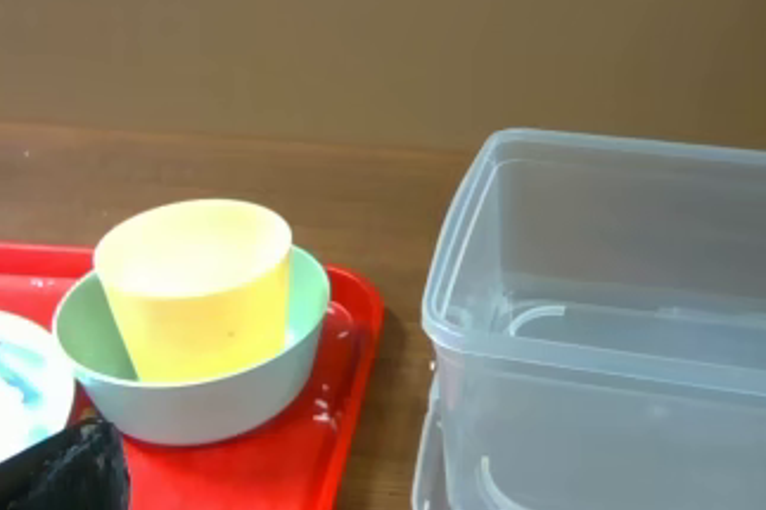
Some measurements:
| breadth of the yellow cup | 2.6 in |
